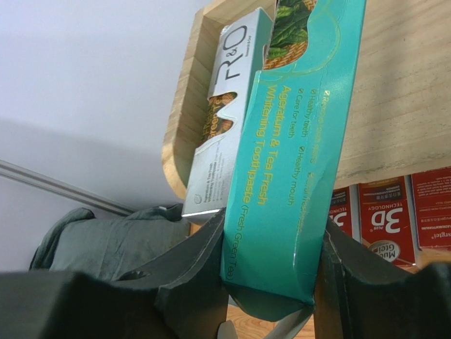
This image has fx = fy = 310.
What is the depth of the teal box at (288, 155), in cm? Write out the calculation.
Real span: about 3.5 cm
Edges: (239, 146), (338, 164)
Span in pixels = sqrt((338 - 239)^2 + (164 - 146)^2) = 101 px
Depth = focal length * real span / span in pixels = 310 * 3.5 / 101 = 10.7 cm
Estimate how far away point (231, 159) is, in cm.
21.4
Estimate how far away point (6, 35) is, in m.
0.442
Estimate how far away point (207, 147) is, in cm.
23.4
